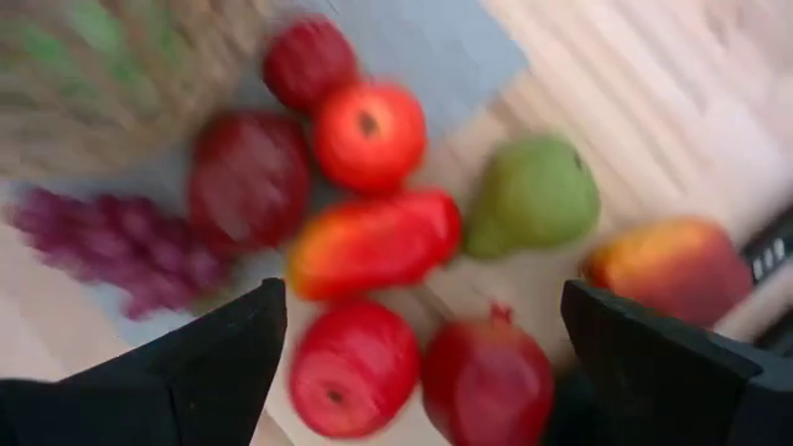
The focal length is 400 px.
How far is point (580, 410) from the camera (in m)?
0.262
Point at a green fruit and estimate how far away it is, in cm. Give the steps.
Location: (535, 211)
Edge pixels: (473, 203), (594, 182)
Apparent size = √((594 − 473)² + (203 − 182)²) = 123 px
Physical size ≈ 7.1 cm
Distance from the camera = focal length × physical size ÷ apparent size = 400 × 7.1 ÷ 123 = 23.1 cm
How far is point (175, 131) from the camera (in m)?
0.217
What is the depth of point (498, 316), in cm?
25.3
